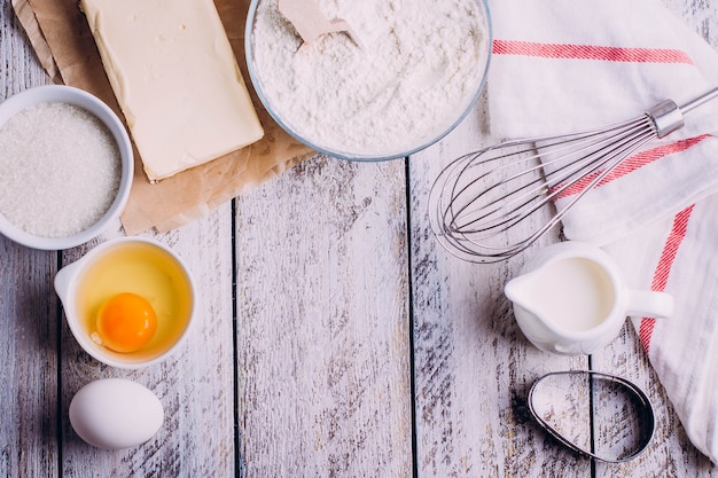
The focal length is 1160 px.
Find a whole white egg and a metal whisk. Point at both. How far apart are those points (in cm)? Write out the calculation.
Whole white egg: at (115, 414), depth: about 66.4 cm
Metal whisk: at (535, 182), depth: about 73.3 cm
Difference across the image: about 28.4 cm
Depth difference = 73.3 - 66.4 = 6.9 cm
Distance = sqrt(difference across the image^2 + depth difference^2) = sqrt(28.4^2 + 6.9^2) = 29.2 cm
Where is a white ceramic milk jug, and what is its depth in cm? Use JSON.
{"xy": [577, 299], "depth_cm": 68.9}
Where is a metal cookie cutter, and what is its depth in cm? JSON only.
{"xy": [594, 414], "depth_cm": 73.6}
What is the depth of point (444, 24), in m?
0.705
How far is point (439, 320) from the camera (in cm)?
73.2
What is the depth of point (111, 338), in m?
0.684
